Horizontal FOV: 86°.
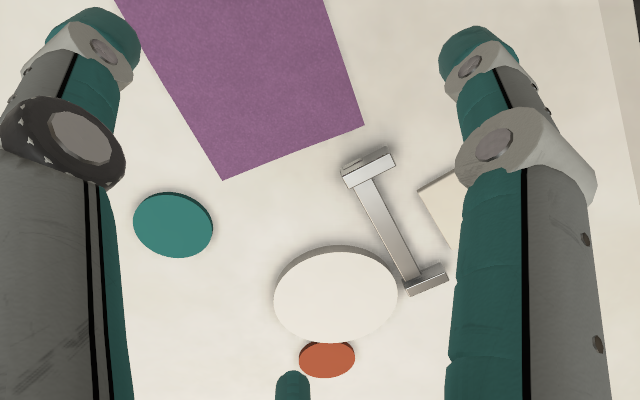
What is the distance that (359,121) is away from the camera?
0.34 m

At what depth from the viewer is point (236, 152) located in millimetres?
351

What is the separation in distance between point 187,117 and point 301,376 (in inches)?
10.04

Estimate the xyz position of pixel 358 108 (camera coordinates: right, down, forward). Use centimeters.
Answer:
(3.7, -8.9, 33.6)

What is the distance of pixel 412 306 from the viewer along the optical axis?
47.8 cm

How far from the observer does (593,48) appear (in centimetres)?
32.4

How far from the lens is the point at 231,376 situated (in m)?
0.53

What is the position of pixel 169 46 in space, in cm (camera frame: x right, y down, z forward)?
(-13.0, -13.3, 29.9)

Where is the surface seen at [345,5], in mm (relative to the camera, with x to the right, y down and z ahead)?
(22, -165, 294)

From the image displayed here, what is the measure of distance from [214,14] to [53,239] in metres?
0.30

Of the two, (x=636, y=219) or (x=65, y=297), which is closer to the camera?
(x=65, y=297)

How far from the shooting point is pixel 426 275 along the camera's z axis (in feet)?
1.42

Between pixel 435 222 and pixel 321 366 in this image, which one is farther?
pixel 321 366

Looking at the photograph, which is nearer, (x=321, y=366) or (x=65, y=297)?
(x=65, y=297)

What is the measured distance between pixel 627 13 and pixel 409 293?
353mm

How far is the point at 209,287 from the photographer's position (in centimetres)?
43.8

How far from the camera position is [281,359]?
20.31 inches

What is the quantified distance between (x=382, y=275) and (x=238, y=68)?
0.28 m

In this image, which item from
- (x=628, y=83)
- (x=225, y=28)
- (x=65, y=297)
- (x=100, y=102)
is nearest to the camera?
(x=65, y=297)

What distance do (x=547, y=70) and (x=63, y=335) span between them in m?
0.41

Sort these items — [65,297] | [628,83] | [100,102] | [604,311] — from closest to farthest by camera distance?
[65,297], [100,102], [628,83], [604,311]

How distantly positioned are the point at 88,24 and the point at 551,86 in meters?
0.39

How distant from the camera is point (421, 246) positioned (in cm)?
42.7
